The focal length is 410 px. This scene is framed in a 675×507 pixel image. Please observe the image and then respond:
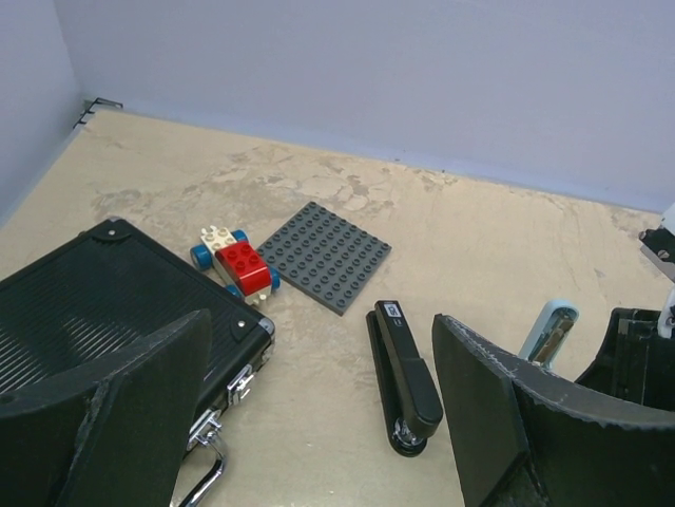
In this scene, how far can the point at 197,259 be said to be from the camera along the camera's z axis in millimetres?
441

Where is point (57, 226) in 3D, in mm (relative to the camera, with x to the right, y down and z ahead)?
(-319, -34, 453)

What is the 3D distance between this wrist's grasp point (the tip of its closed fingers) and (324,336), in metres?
0.293

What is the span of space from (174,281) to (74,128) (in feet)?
1.303

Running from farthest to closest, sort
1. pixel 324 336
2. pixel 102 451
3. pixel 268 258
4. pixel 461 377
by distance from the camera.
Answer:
pixel 268 258, pixel 324 336, pixel 461 377, pixel 102 451

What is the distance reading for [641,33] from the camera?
555mm

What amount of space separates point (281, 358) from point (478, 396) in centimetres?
32.7

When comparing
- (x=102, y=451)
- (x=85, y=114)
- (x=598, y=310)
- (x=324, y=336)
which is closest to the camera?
(x=102, y=451)

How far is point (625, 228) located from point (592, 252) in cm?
12.4

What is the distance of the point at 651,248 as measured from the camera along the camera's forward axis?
26.4 cm

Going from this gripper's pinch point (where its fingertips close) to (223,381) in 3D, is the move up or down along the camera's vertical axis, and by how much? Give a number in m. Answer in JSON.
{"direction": "down", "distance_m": 0.073}

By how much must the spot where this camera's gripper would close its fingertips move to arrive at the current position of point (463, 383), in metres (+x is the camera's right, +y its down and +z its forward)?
(0.041, 0.011, -0.034)

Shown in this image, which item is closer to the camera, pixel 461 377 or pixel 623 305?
pixel 461 377

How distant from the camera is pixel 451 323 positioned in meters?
0.130

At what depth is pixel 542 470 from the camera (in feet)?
0.233

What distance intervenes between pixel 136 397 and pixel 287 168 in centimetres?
54.1

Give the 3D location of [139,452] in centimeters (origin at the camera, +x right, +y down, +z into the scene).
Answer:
(-4.8, 4.6, 9.5)

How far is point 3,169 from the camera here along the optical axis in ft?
1.601

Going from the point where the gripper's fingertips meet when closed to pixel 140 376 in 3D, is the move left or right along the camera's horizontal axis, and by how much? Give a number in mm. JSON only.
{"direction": "left", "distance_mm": 39}

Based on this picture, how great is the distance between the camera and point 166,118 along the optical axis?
63.7 cm

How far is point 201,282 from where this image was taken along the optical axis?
372 mm

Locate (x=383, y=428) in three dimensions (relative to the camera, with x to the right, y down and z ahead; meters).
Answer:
(0.037, 0.160, 0.384)

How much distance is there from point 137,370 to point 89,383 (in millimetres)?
13

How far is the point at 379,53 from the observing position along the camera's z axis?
1.906ft

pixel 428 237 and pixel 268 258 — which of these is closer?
pixel 268 258

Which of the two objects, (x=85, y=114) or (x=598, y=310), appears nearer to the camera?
(x=598, y=310)

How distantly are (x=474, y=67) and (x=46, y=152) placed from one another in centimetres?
61.8
